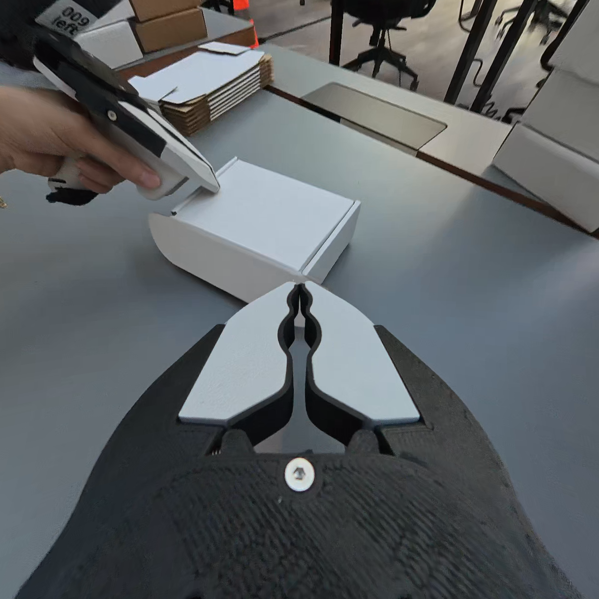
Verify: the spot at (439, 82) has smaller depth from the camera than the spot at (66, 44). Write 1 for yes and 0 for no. 0
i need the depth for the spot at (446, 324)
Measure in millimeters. I'd estimate 238 mm.
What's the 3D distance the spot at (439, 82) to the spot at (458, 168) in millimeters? It's about 2542 mm.
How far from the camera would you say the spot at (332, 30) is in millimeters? About 1875 mm.
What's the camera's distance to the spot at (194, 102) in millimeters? It's 391 mm away.
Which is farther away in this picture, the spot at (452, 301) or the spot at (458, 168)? The spot at (458, 168) is deeper.
